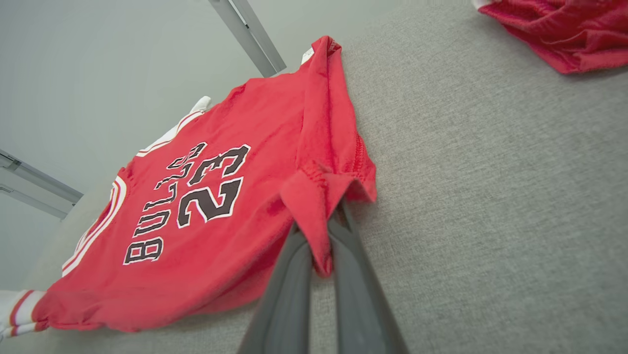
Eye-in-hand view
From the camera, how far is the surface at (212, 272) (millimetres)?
~159 millimetres.

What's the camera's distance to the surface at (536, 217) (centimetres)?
~11.4 centimetres.

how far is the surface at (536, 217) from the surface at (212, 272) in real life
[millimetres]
~187 millimetres.

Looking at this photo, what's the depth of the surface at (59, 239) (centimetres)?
~42.5 centimetres.

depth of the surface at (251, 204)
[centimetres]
~19.0 centimetres.

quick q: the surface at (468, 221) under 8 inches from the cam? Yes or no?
Yes.

